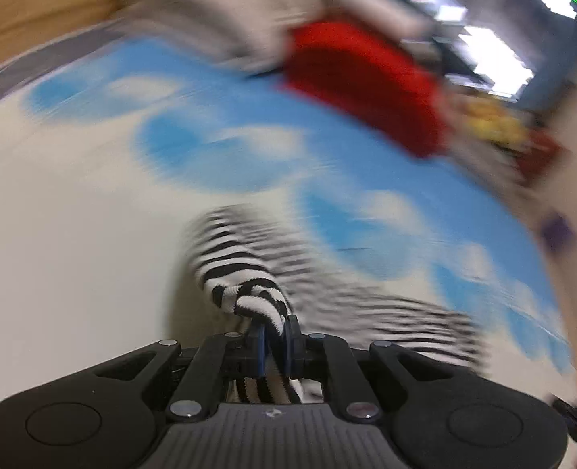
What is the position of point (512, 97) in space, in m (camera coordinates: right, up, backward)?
(1.597, 0.991, -1.519)

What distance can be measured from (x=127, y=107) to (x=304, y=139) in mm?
343

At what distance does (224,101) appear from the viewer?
55.0cm

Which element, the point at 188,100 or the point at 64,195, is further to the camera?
the point at 188,100

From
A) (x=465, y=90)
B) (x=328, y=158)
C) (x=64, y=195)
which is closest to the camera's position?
(x=64, y=195)

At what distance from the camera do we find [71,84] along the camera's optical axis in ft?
1.294

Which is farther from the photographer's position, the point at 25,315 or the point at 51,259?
the point at 51,259

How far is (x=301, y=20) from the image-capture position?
0.663 meters

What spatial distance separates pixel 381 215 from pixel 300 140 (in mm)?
213

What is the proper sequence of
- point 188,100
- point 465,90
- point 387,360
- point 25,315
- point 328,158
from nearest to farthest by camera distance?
point 387,360, point 25,315, point 188,100, point 328,158, point 465,90

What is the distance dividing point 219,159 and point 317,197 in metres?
0.166

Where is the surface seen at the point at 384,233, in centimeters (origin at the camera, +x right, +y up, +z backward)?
(17.1, 0.2, -51.4)

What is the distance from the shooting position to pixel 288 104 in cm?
66.4

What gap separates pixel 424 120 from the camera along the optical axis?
767mm

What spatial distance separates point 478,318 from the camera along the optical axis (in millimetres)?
503

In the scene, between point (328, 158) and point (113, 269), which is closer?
point (113, 269)

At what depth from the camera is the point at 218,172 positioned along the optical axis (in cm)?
41.4

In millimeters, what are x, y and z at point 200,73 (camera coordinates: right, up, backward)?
(-195, 369, -593)

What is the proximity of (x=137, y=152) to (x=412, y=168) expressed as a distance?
69.5 centimetres

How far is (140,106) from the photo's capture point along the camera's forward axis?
0.433 metres

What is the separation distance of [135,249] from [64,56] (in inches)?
21.77

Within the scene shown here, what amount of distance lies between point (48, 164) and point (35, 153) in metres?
0.036

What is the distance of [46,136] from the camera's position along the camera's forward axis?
0.309 m
